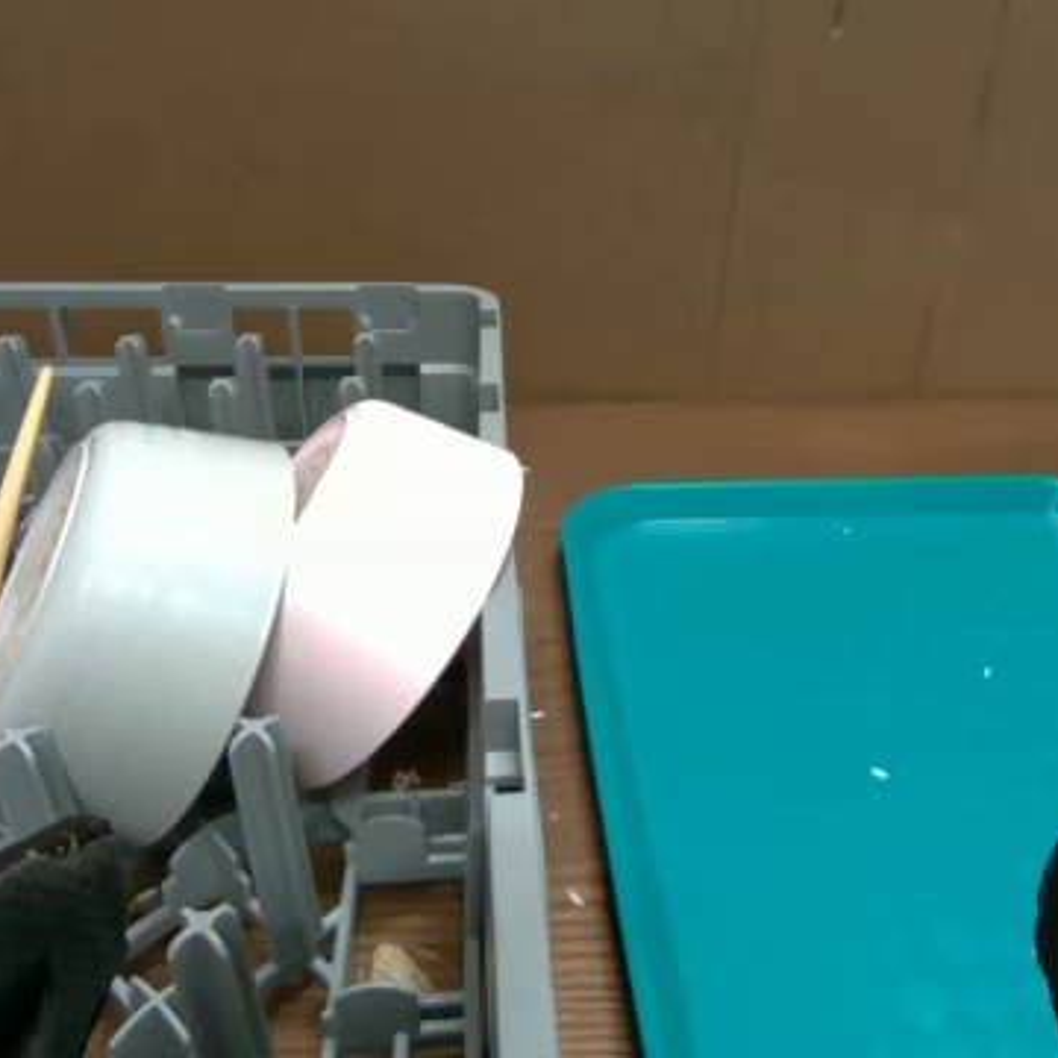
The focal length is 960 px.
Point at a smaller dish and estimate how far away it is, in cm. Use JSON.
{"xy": [136, 606], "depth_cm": 22.0}
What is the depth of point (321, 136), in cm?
52.6
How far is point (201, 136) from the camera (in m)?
0.521
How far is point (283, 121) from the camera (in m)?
0.521
